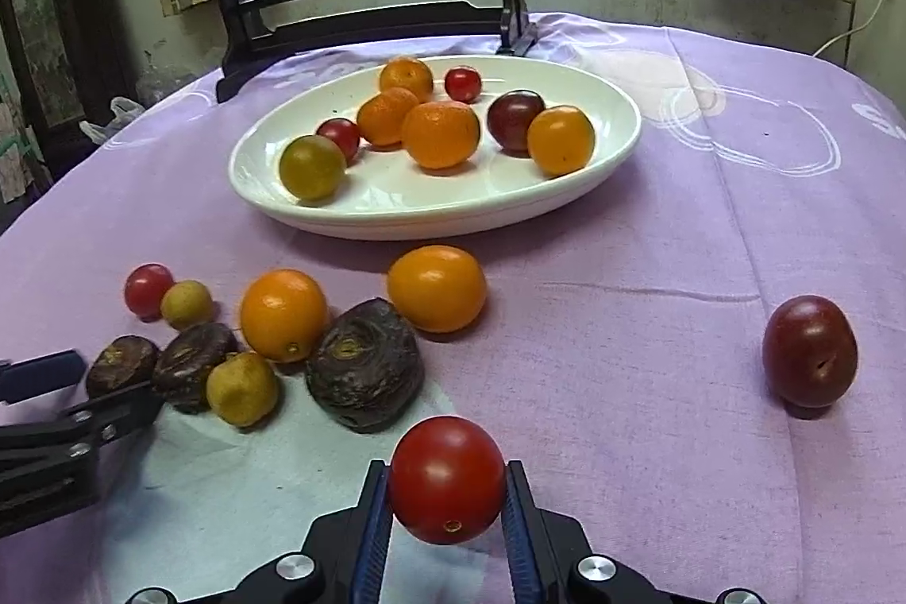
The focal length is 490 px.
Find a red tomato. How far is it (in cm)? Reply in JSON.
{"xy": [447, 479], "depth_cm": 10.4}
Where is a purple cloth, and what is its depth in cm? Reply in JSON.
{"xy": [684, 288], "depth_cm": 19.9}
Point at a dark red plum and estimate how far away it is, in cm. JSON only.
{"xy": [808, 350], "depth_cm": 13.6}
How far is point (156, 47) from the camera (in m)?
1.16
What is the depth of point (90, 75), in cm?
103.6
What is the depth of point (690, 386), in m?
0.17
